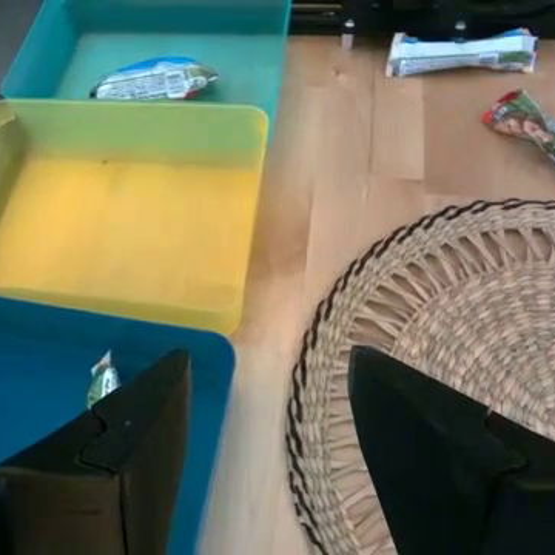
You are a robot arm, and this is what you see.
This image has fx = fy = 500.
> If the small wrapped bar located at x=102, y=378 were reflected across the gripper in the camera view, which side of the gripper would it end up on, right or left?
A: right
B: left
A
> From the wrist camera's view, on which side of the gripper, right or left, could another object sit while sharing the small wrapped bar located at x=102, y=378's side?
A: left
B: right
A
